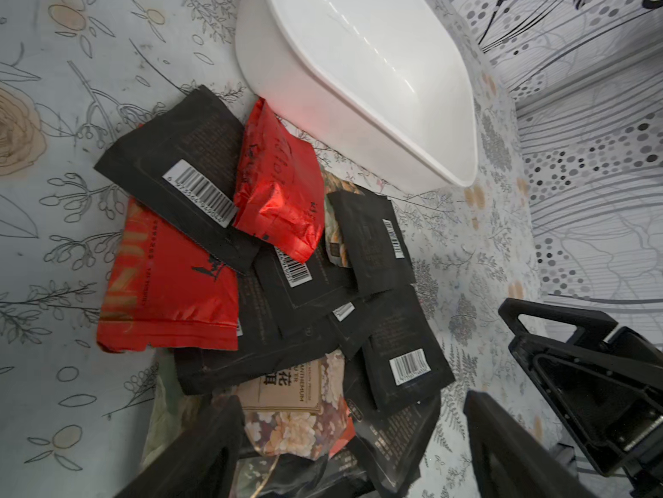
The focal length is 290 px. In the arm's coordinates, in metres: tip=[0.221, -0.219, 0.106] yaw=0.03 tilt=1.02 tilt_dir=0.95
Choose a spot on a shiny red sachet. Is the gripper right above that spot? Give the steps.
Shiny red sachet: pixel (279, 192)
Where the gripper would land: (249, 381)
Gap right in the picture ≈ 0.003 m
Gap up in the picture ≈ 0.091 m
Picture right, in the arm's axes = (cos(yaw), sin(yaw)) = (cos(0.03), sin(0.03)) = (1.000, 0.030)
Picture up, in the arm's axes = (-sin(yaw), cos(yaw)) = (-0.030, 1.000)
Move = gap right · picture right + gap up · picture up = 0.003 · (1.000, 0.030) + 0.091 · (-0.030, 1.000) = (0.000, 0.091) m
New position = tip + move = (0.221, -0.219) + (0.000, 0.091) = (0.221, -0.128) m
Distance to move = √(0.000² + 0.091²) = 0.091 m
Lined up (within 0.02 m)? 0.091 ≥ 0.02, so no
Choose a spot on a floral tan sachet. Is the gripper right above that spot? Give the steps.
Floral tan sachet: pixel (287, 411)
Where the gripper would land: (249, 381)
Gap right in the picture ≈ 0.020 m
Gap up in the picture ≈ -0.016 m
Picture right, in the arm's axes = (cos(yaw), sin(yaw)) = (cos(0.03), sin(0.03)) = (1.000, 0.030)
Picture up, in the arm's axes = (-sin(yaw), cos(yaw)) = (-0.030, 1.000)
Move = gap right · picture right + gap up · picture up = 0.020 · (1.000, 0.030) + (-0.016) · (-0.030, 1.000) = (0.020, -0.015) m
New position = tip + move = (0.221, -0.219) + (0.020, -0.015) = (0.241, -0.234) m
Distance to move = √(0.020² + (-0.015)²) = 0.025 m
Lined up (within 0.02 m)? 0.025 ≥ 0.02, so no
